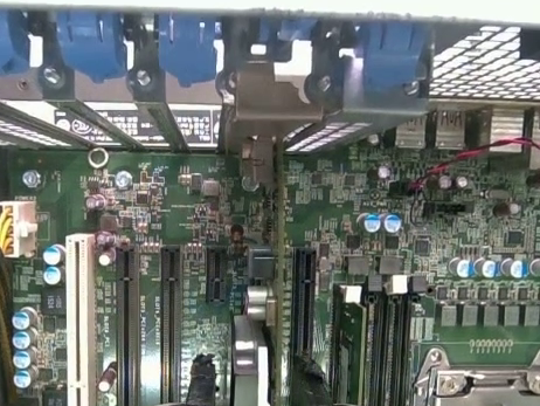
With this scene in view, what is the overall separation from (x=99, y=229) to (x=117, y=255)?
15 mm

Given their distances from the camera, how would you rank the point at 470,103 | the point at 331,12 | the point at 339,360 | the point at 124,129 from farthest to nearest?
1. the point at 339,360
2. the point at 470,103
3. the point at 124,129
4. the point at 331,12

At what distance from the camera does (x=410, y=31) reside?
0.095m

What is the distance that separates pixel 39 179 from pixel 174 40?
0.143m

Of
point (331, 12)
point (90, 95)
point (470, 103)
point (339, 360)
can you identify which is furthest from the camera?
point (339, 360)

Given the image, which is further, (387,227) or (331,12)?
(387,227)

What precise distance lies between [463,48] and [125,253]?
0.501ft

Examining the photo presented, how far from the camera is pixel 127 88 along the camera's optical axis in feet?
0.339

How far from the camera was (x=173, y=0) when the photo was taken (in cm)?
6.4

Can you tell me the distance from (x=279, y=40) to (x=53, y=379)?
0.187m

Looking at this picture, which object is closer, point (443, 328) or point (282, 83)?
point (282, 83)

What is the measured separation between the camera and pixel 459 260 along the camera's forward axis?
222mm

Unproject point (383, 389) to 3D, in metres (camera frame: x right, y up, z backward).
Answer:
(0.055, -0.090, -0.222)

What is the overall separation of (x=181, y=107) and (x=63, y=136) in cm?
7.9

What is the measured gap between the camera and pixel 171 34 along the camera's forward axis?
9.1cm

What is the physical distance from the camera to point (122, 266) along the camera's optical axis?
0.205m

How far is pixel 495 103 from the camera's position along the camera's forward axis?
0.193 meters

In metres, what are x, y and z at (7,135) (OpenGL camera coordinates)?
(-0.094, 0.024, -0.159)

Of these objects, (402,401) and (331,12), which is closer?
(331,12)

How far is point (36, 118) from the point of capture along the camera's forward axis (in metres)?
0.132

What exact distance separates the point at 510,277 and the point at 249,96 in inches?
7.21

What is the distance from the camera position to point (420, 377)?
225 millimetres

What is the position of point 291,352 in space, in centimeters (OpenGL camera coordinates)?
(1.0, -7.1, -21.5)
